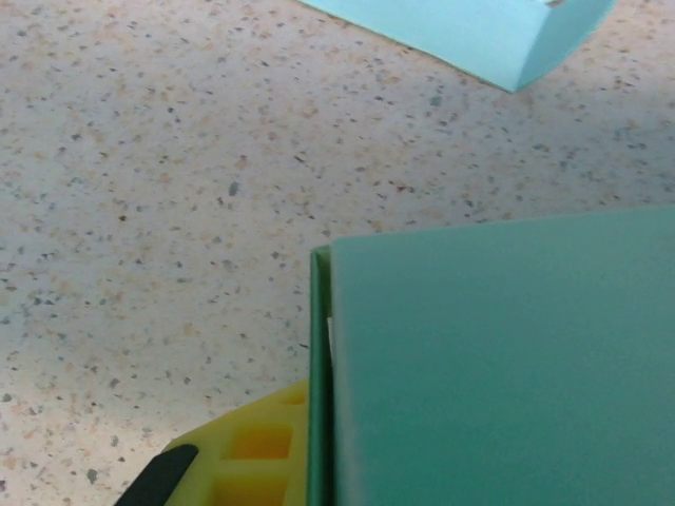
The depth of the point at x=507, y=20 is 0.16 meters.
From where the picture was taken, the point at x=596, y=196 is about 0.15 meters away.
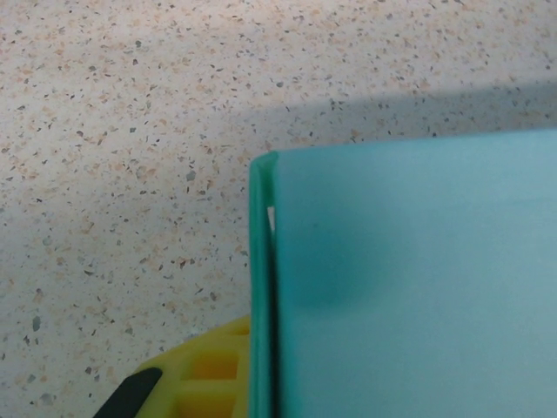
The depth of the teal panel at x=409, y=279 is 0.04 meters.
From where the picture was taken, the point at x=69, y=111 is about 0.17 meters away.
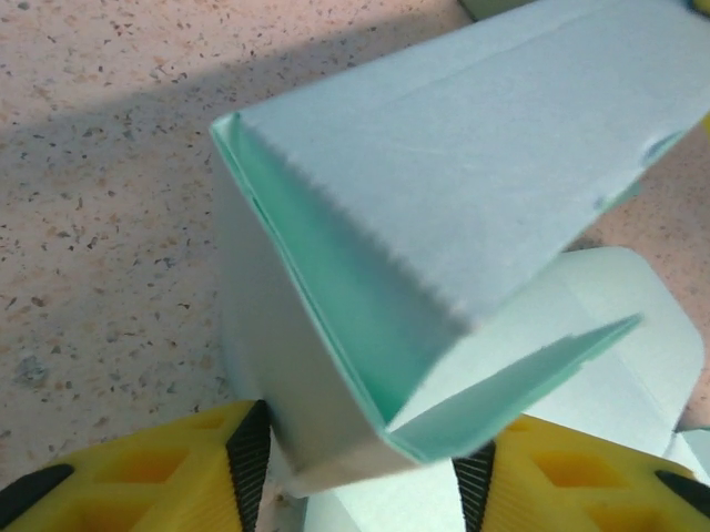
The depth of the box at x=466, y=166 is 0.06 meters.
From where the picture was taken, the point at x=143, y=462 is about 0.07 meters away.
